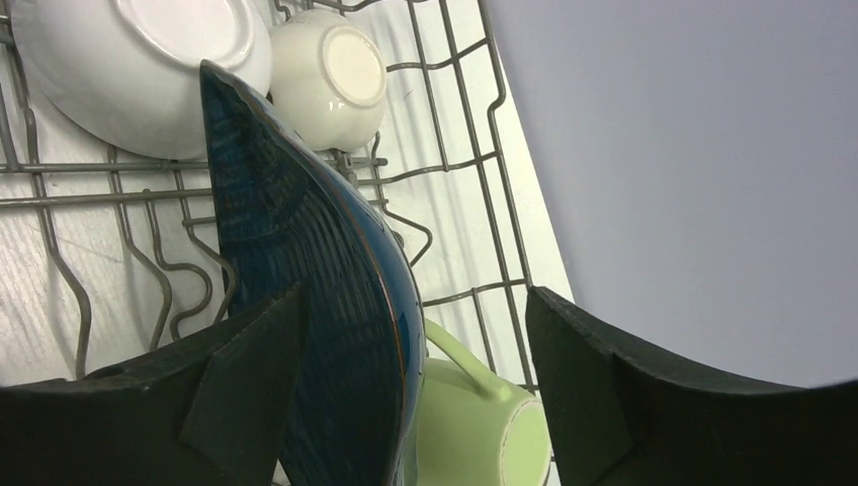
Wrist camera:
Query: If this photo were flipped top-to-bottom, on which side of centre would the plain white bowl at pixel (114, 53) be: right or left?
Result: left
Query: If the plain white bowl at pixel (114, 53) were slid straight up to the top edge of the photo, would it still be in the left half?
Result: yes
